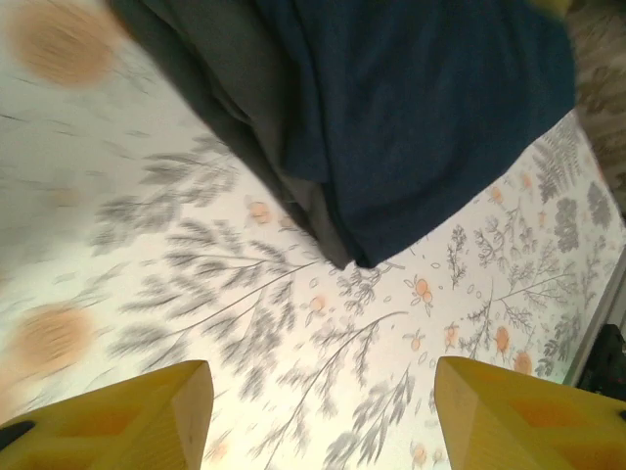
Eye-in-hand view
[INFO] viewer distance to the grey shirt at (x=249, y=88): 190mm.
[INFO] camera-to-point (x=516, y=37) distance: 250mm.
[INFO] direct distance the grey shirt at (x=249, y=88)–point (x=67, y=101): 88mm.
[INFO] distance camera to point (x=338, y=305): 248mm.
